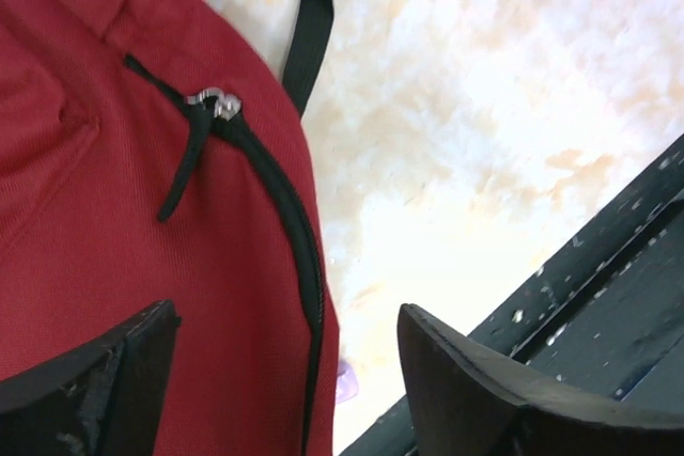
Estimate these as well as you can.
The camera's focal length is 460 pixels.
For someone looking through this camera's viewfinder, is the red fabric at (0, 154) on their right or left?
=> Left.
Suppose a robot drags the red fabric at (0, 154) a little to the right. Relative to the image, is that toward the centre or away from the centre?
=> Toward the centre.
